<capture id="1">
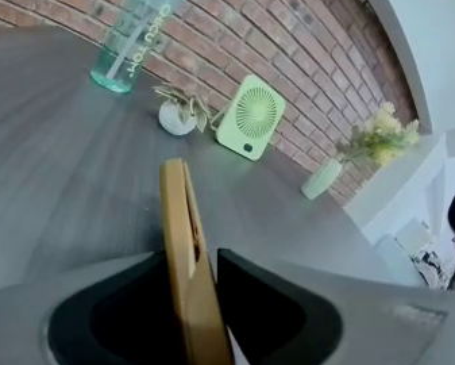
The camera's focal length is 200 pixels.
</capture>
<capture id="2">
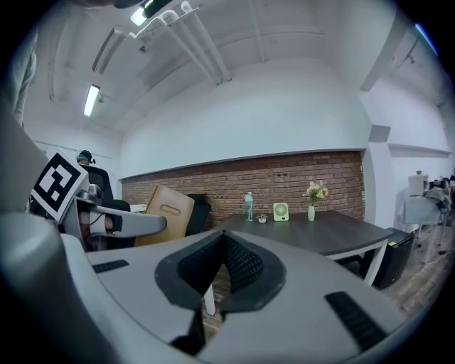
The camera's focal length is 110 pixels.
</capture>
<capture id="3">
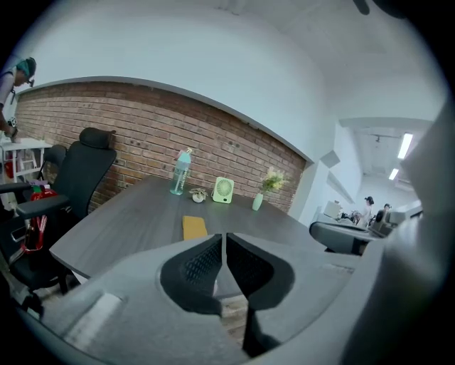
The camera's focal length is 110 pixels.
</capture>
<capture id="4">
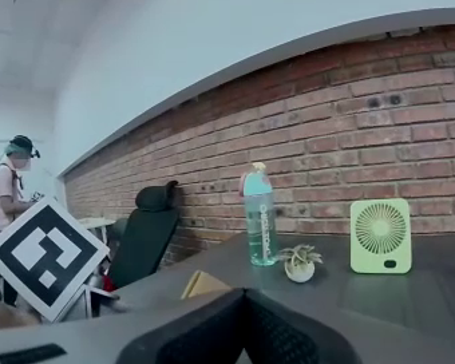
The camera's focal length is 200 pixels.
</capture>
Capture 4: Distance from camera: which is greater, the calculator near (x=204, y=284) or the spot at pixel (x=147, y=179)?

The spot at pixel (x=147, y=179)

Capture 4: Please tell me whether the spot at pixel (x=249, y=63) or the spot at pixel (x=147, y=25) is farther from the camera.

The spot at pixel (x=147, y=25)

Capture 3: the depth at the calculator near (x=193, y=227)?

Around 13.5 inches

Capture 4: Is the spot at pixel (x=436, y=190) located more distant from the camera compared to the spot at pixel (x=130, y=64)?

No

